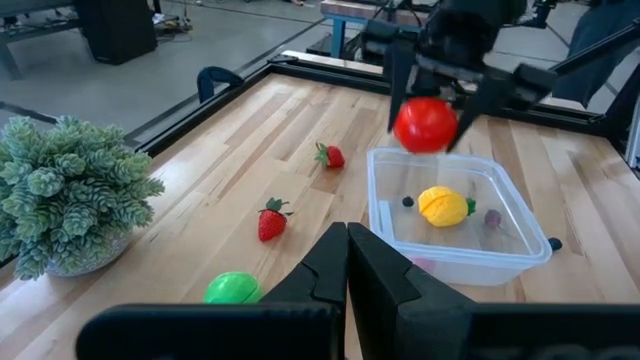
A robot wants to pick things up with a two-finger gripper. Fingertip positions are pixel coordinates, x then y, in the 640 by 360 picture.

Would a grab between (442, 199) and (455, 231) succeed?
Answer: Yes

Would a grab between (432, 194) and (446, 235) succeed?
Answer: Yes

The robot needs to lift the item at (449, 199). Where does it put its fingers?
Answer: [[413, 197], [470, 226]]

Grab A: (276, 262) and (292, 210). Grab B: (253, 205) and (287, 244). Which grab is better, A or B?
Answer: B

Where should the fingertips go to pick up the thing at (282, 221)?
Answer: [[252, 221], [295, 224]]

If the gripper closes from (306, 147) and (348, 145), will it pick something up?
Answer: No

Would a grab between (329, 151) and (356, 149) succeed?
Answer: No

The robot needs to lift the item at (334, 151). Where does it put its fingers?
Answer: [[317, 156], [349, 160]]

